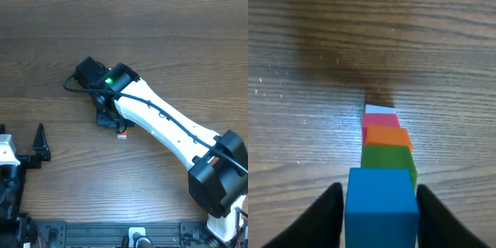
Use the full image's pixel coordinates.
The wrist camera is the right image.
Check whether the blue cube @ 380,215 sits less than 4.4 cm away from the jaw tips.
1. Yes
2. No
1.
